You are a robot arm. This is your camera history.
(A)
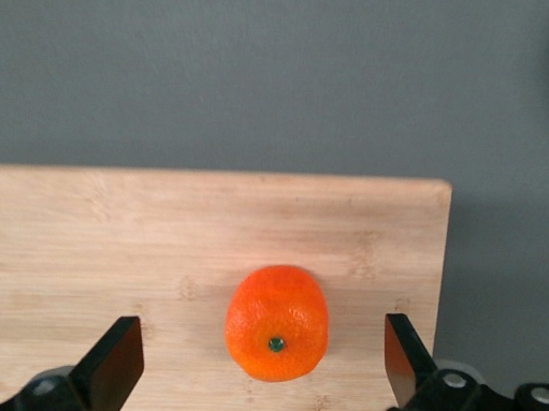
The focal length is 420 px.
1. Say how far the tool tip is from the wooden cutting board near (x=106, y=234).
17.2 cm.
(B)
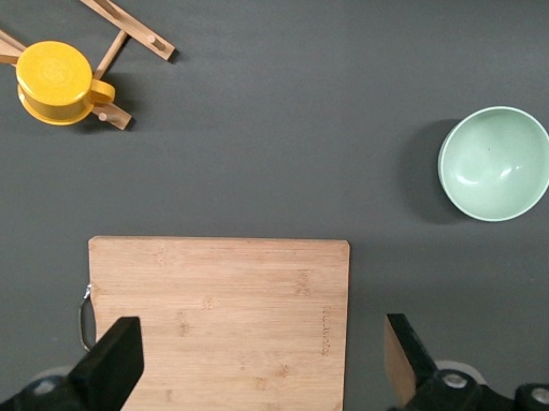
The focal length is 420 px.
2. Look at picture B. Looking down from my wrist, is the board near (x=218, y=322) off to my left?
Yes.
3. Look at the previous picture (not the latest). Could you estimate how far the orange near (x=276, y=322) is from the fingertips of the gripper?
8.5 cm.
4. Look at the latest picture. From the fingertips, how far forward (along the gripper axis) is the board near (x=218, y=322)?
36.4 cm.
